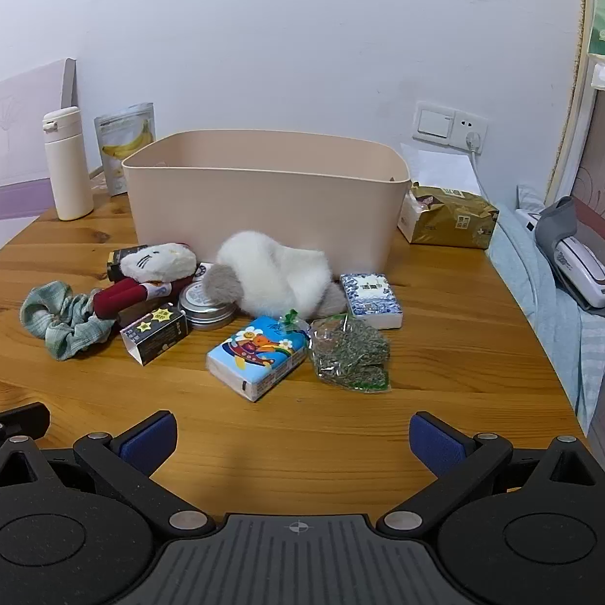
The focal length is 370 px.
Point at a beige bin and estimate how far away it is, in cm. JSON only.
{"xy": [263, 202], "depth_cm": 30.7}
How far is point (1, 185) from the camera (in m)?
0.64
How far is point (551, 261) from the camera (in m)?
0.50
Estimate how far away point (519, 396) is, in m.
0.27
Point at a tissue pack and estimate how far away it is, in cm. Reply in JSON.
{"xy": [260, 356], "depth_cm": 25.9}
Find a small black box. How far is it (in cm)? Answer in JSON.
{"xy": [155, 334], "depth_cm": 27.0}
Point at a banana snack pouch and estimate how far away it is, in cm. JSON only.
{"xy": [126, 144], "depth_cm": 52.0}
